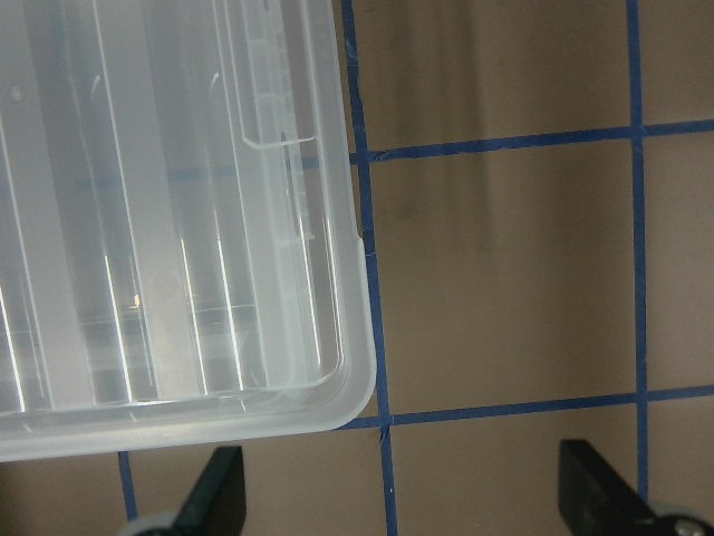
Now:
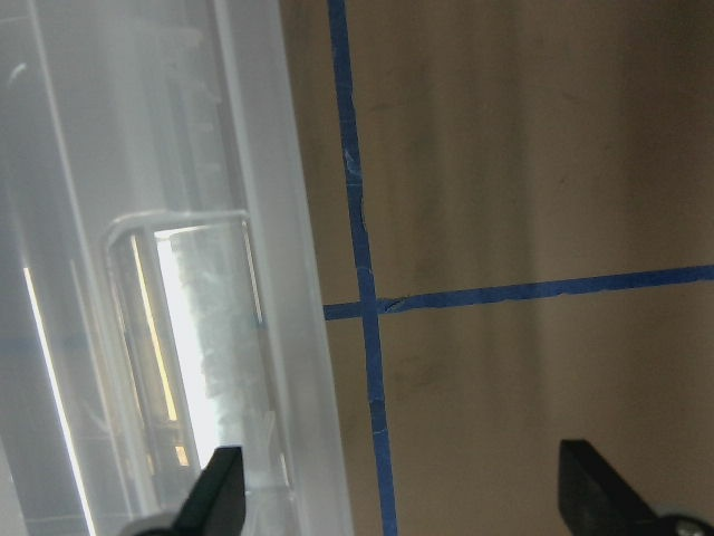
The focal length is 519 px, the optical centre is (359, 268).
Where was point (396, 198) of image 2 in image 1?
[382, 75]
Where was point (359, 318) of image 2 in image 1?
[356, 165]
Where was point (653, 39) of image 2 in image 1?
out of view
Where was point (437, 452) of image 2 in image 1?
[413, 272]
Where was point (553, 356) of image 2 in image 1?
[498, 197]
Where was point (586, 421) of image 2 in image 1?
[523, 249]
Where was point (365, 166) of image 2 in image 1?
[360, 52]
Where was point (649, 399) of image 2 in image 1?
[571, 232]
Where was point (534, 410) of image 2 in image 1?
[485, 239]
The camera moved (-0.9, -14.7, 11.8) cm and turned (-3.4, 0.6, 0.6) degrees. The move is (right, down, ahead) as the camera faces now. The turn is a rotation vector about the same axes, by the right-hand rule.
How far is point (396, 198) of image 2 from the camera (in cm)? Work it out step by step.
Same point in image 1: (382, 75)
Lens distortion: small
Without the rotation = (382, 75) rotated by (3.4, -0.6, -0.6) degrees = (375, 39)
Parallax in y = 39 - 198 = -159 px
Pixels from centre = 39 - 268 = -229 px
Depth = (focal length * move down - pixels from centre * move ahead) / parallax = (519 * (-14.7) - (-229) * 11.8) / (-159) = (-7629.3 - (-2702.2)) / (-159) = -4927.1 / (-159) = 31.0 cm
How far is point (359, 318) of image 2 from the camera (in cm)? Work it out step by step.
Same point in image 1: (356, 165)
Lens distortion: small
Without the rotation = (356, 165) rotated by (3.4, -0.6, -0.6) degrees = (349, 133)
Parallax in y = 133 - 318 = -185 px
Pixels from centre = 133 - 268 = -135 px
Depth = (focal length * move down - pixels from centre * move ahead) / parallax = (519 * (-14.7) - (-135) * 11.8) / (-185) = (-7629.3 - (-1593)) / (-185) = -6036.3 / (-185) = 32.6 cm
